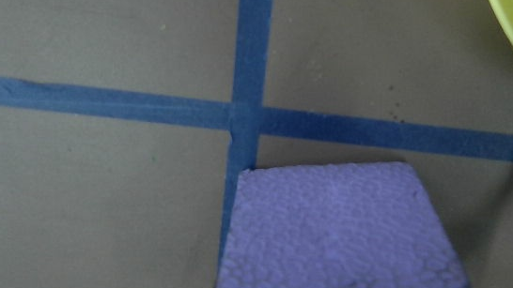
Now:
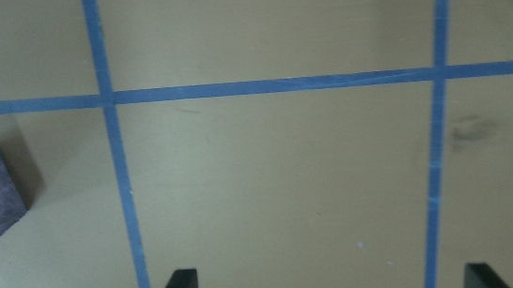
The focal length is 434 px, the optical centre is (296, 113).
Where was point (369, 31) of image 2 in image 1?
[100, 1]
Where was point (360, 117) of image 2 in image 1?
[83, 177]
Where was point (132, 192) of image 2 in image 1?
out of view
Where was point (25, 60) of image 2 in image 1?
out of view
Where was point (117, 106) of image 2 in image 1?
out of view
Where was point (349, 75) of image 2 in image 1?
[58, 89]
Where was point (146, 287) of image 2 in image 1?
out of view
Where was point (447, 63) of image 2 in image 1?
[271, 103]
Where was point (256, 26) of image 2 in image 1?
out of view
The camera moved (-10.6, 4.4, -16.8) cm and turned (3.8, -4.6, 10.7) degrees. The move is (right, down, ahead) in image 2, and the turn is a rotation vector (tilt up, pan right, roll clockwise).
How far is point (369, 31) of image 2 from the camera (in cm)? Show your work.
Match in image 1: (100, 1)
Lens distortion: small
With the camera's turn undone = (100, 1) rotated by (-3.8, 4.6, -10.7) degrees = (129, 67)
Disparity in x = 129 - 369 = -240 px
Pixels from centre = 129 - 296 = -167 px
Depth = (focal length · move right - pixels from centre · move ahead) / disparity = (434 · (-10.6) - (-167) · (-16.8)) / (-240) = (-4600.4 - 2805.6) / (-240) = -7406 / (-240) = 30.9 cm
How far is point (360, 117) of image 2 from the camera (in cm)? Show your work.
Match in image 1: (83, 177)
Lens distortion: small
With the camera's turn undone = (83, 177) rotated by (-3.8, 4.6, -10.7) degrees = (139, 239)
Disparity in x = 139 - 360 = -221 px
Pixels from centre = 139 - 296 = -157 px
Depth = (focal length · move right - pixels from centre · move ahead) / disparity = (434 · (-10.6) - (-157) · (-16.8)) / (-221) = (-4600.4 - 2637.6) / (-221) = -7238 / (-221) = 32.8 cm
